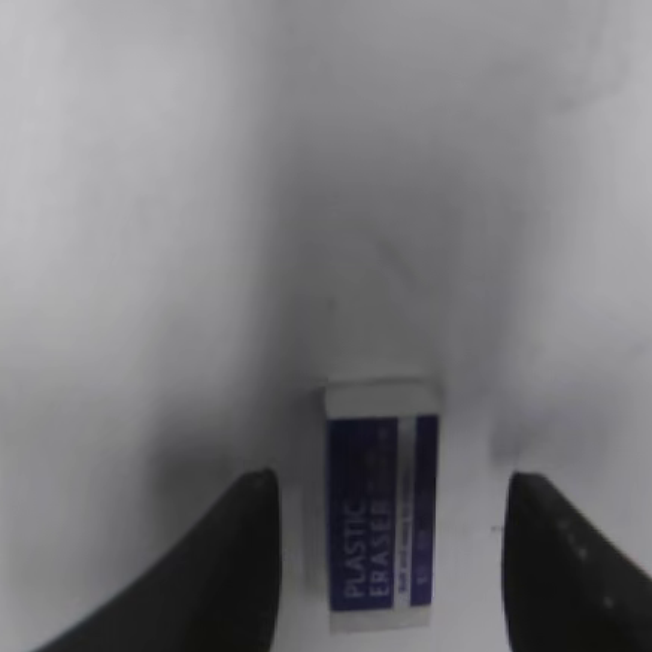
How much more must the gripper move forward for its fingers to be level with the blue-and-white eraser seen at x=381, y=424?
Answer: 0.8cm
Is the blue-and-white eraser higher or lower than the gripper's aim point in the wrist camera, and by what distance?
Answer: up 1.4cm
